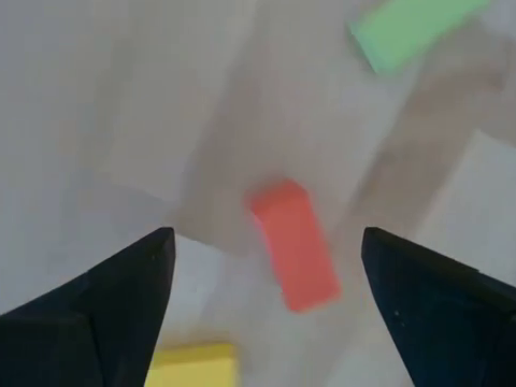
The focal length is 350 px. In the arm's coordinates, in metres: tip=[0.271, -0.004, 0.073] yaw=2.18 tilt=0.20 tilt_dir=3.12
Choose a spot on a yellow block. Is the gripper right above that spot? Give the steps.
Yellow block: at (194, 364)
Where the gripper would land: (229, 192)
Error right in the picture: about -0.022 m
Error up in the picture: about -0.104 m
Picture right, in the arm's axes = (cos(yaw), sin(yaw)) = (cos(2.18), sin(2.18)) = (-0.572, 0.820)
Picture up, in the arm's axes = (-sin(yaw), cos(yaw)) = (-0.820, -0.572)
Move = error right * picture right + error up * picture up = -0.022 * (-0.572, 0.820) + (-0.104) * (-0.820, -0.572) = (0.098, 0.041) m
Goal = tip + move = (0.271, -0.004) + (0.098, 0.041) = (0.369, 0.037) m
Distance to move = sqrt(0.098^2 + 0.041^2) = 0.106 m
Lined up (within 0.02 m)? 0.106 >= 0.02, so no
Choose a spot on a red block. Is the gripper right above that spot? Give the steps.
Red block: at (294, 247)
Where the gripper would land: (229, 192)
Error right in the picture: about 0.029 m
Error up in the picture: about -0.023 m
Picture right, in the arm's axes = (cos(yaw), sin(yaw)) = (cos(2.18), sin(2.18)) = (-0.572, 0.820)
Picture up, in the arm's axes = (-sin(yaw), cos(yaw)) = (-0.820, -0.572)
Move = error right * picture right + error up * picture up = 0.029 * (-0.572, 0.820) + (-0.023) * (-0.820, -0.572) = (0.002, 0.037) m
Goal = tip + move = (0.271, -0.004) + (0.002, 0.037) = (0.273, 0.033) m
Distance to move = sqrt(0.002^2 + 0.037^2) = 0.037 m
Lined up (within 0.02 m)? 0.037 >= 0.02, so no
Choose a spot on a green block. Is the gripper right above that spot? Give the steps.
Green block: at (415, 26)
Where the gripper would land: (229, 192)
Error right in the picture: about 0.091 m
Error up in the picture: about 0.087 m
Picture right, in the arm's axes = (cos(yaw), sin(yaw)) = (cos(2.18), sin(2.18)) = (-0.572, 0.820)
Picture up, in the arm's axes = (-sin(yaw), cos(yaw)) = (-0.820, -0.572)
Move = error right * picture right + error up * picture up = 0.091 * (-0.572, 0.820) + 0.087 * (-0.820, -0.572) = (-0.123, 0.025) m
Goal = tip + move = (0.271, -0.004) + (-0.123, 0.025) = (0.148, 0.021) m
Distance to move = sqrt((-0.123)^2 + 0.025^2) = 0.126 m
Lined up (within 0.02 m)? 0.126 >= 0.02, so no
